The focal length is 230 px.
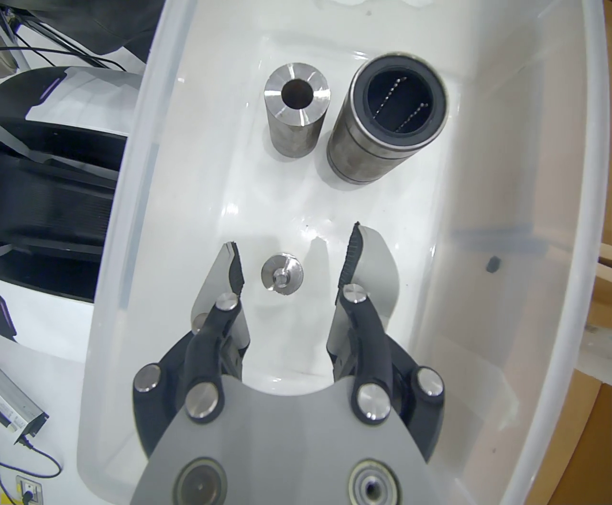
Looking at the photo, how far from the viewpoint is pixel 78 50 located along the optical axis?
401mm

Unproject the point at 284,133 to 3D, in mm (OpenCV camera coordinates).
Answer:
(-8, -70, 143)

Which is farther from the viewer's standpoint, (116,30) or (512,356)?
(116,30)

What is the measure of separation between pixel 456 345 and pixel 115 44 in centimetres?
58.6

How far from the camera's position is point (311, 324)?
0.183 meters

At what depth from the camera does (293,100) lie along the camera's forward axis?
0.136 metres

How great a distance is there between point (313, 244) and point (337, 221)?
0.026 m

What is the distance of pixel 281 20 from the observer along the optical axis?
6.43 inches

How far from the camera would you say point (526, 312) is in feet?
0.341

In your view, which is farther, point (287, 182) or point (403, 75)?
point (287, 182)

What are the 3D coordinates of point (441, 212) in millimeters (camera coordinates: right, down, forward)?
(116, -26, 180)

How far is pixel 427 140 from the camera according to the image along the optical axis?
10.9 cm

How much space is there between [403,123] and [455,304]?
0.126 m

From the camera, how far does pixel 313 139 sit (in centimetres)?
15.7

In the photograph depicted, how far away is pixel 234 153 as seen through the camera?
0.178 m

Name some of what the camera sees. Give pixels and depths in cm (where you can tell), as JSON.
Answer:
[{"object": "small steel stud", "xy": [282, 275]}, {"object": "tray", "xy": [526, 249], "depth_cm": 11.0}]

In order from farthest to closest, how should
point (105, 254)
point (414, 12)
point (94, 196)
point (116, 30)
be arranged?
point (94, 196) → point (116, 30) → point (414, 12) → point (105, 254)

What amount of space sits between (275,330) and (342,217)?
105 millimetres
